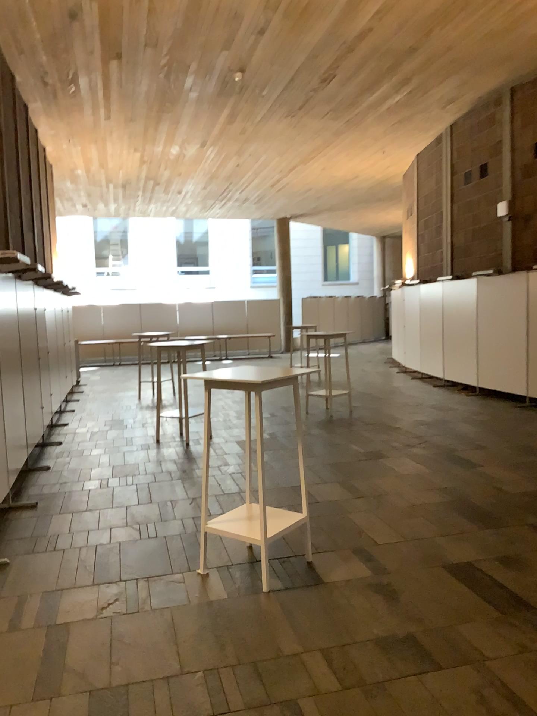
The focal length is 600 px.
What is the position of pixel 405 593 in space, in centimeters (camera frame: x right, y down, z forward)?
(73, 129, 316)

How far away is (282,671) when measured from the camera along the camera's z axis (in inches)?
100

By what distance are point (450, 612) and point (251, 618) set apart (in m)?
0.98

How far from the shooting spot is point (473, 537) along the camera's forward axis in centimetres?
386

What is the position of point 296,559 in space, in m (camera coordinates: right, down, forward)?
(0.18, 1.27, 3.61)

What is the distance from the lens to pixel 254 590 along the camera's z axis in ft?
10.6

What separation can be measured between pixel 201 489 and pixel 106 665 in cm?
108

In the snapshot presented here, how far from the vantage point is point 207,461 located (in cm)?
356

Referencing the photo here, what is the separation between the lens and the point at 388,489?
15.8 ft

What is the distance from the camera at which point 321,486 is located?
4.98 metres

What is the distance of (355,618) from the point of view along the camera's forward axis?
294 centimetres

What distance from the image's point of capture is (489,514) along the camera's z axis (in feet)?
13.8

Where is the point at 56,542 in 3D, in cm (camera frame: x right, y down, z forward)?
(-142, 129, 400)

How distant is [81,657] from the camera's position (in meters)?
2.69
